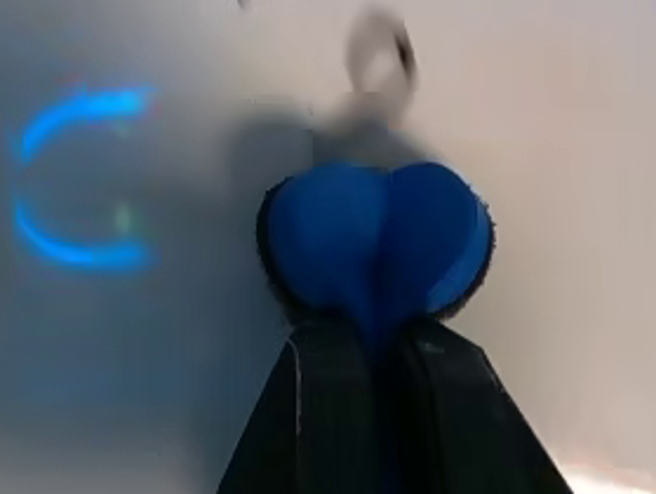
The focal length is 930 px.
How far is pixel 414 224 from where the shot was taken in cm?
12.3

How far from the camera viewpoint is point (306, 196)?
0.124m

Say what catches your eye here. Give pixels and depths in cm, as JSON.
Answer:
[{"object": "blue eraser", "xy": [375, 238], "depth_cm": 12.4}]

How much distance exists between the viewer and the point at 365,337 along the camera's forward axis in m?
0.119

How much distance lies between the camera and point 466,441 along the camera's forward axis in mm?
93

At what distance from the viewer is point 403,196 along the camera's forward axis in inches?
4.95

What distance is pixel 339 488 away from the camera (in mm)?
86

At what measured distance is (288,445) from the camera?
0.093 meters

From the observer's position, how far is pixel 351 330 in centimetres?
11.5
